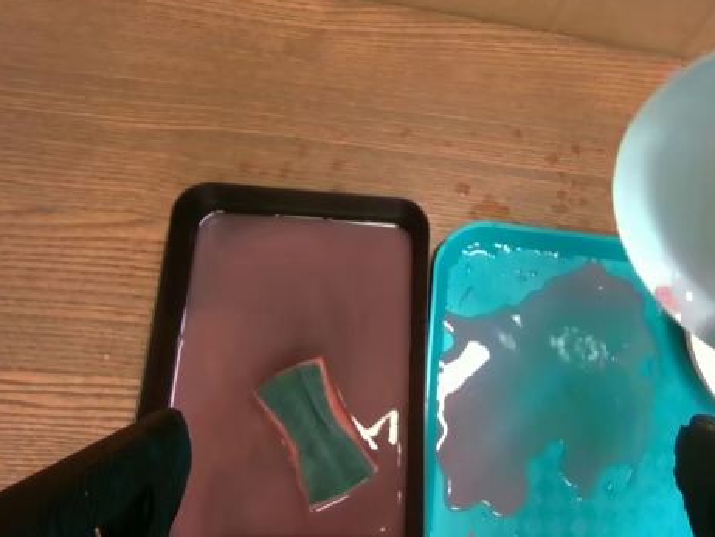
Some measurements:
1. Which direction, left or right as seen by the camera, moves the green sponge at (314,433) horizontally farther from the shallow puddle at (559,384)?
left
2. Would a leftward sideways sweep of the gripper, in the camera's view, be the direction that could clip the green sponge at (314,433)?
yes
